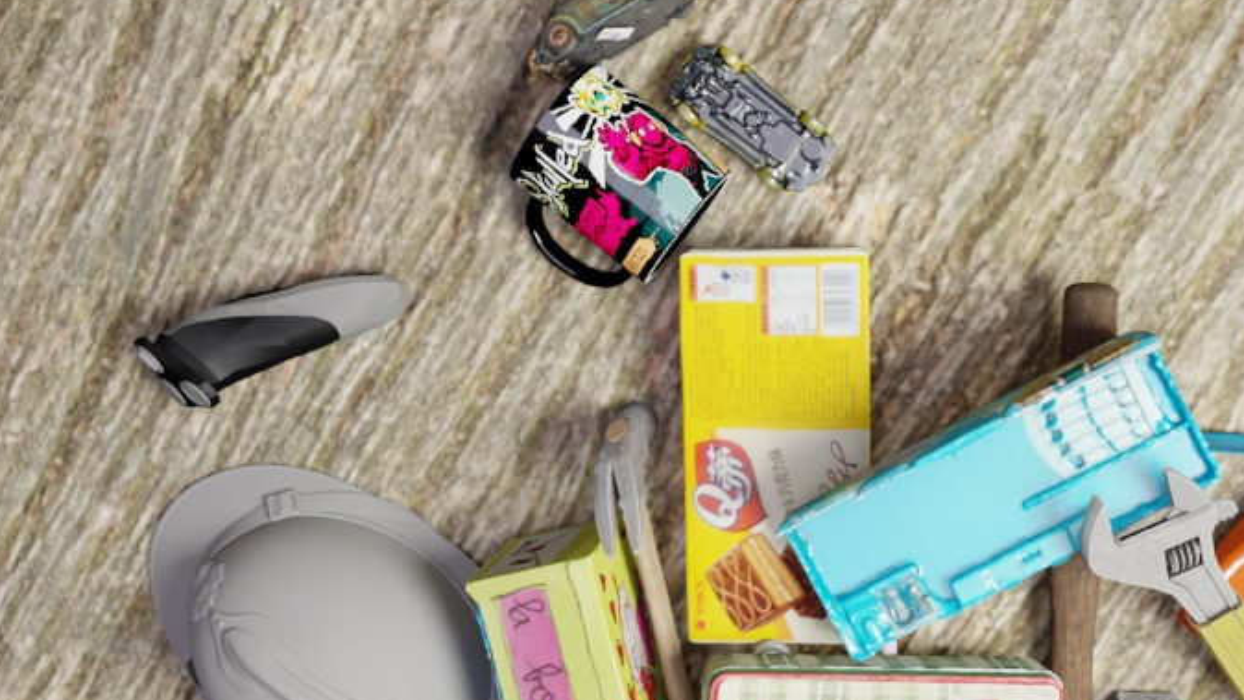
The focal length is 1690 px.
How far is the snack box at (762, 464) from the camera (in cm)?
99.7
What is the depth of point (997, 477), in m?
0.85
